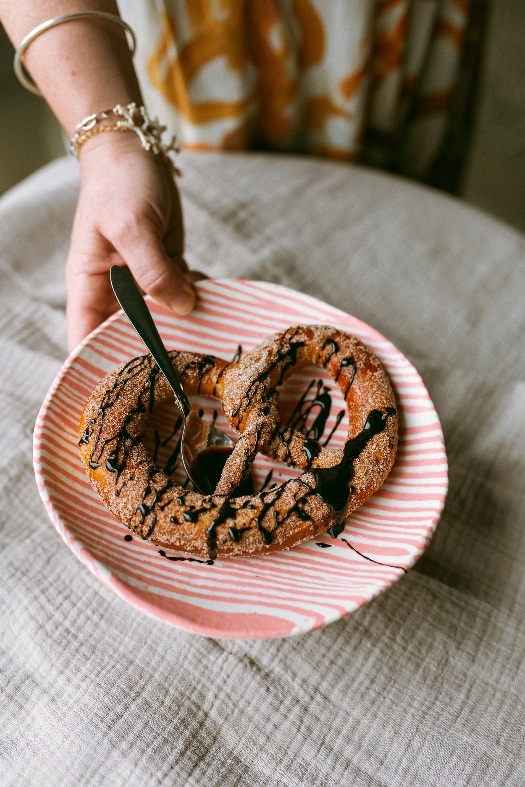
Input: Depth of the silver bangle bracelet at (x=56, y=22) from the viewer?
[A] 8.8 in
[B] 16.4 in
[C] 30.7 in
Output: B
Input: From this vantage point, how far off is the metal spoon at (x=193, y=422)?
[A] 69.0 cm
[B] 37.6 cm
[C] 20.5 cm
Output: B
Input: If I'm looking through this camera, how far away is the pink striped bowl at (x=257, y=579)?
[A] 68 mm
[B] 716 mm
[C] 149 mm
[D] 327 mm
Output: D
